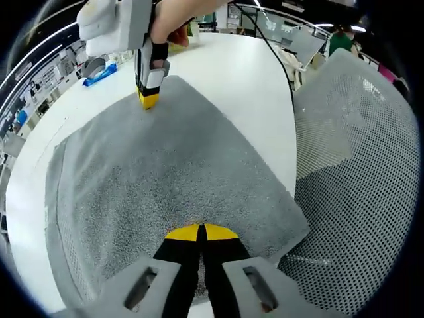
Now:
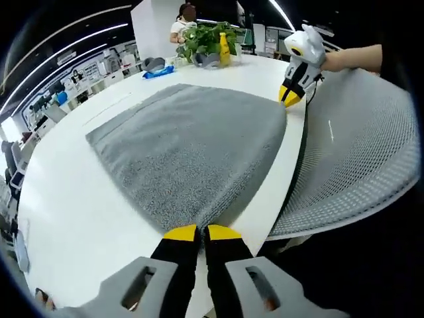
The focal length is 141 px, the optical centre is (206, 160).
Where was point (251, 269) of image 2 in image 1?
on the gripper
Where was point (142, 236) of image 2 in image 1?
out of view
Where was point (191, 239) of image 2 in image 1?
on the gripper
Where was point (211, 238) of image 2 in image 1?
on the gripper
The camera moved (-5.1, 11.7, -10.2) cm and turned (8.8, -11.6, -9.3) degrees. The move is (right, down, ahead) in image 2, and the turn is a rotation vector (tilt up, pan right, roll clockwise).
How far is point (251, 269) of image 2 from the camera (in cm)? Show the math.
Match in image 1: it moves with the camera, so can't triangulate
Estimated depth: about 5.0 cm
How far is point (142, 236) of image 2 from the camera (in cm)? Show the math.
Match in image 1: out of view, so can't triangulate
Estimated depth: about 11.9 cm
